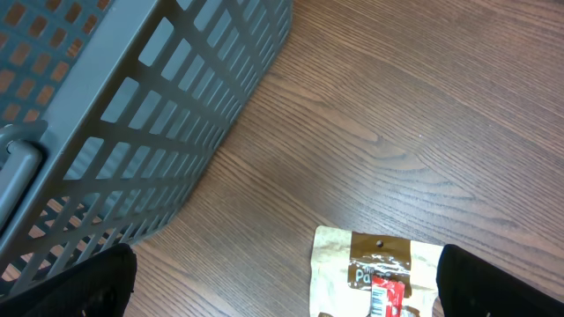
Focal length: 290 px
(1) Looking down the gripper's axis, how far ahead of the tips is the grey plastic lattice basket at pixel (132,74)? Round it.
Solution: Approx. 8 centimeters
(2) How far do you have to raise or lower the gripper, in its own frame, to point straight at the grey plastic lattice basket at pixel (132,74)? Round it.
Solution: 5 centimeters up
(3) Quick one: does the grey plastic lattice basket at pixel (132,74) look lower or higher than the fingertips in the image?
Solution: Higher
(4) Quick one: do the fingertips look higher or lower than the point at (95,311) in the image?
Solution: Higher
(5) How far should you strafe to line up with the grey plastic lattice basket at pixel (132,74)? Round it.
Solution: 7 centimeters to the left
